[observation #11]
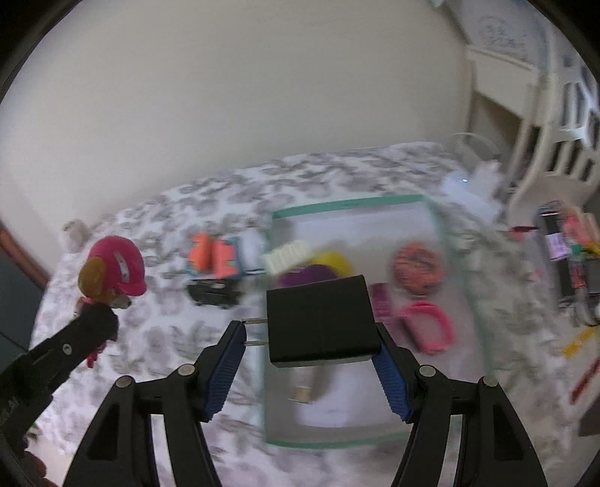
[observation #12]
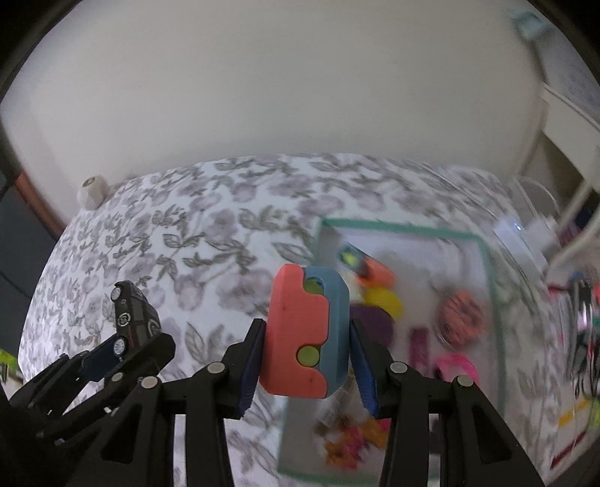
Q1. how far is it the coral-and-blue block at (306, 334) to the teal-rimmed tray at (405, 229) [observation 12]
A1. 232 mm

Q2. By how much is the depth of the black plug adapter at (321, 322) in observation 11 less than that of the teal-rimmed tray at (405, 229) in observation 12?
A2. 178 mm

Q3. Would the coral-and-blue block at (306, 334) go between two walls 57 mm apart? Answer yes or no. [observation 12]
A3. yes

